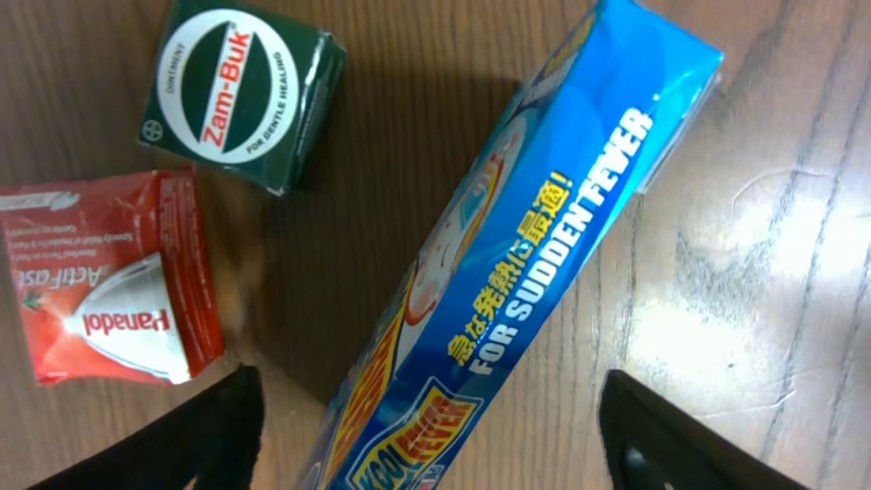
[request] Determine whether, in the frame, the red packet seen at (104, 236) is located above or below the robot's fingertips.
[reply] Above
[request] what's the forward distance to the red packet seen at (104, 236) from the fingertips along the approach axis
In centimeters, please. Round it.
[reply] Approximately 8 cm
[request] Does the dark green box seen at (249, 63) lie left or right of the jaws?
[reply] Left
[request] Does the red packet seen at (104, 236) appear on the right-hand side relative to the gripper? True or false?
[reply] False
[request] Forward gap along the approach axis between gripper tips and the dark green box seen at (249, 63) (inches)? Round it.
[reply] Approximately 4 in
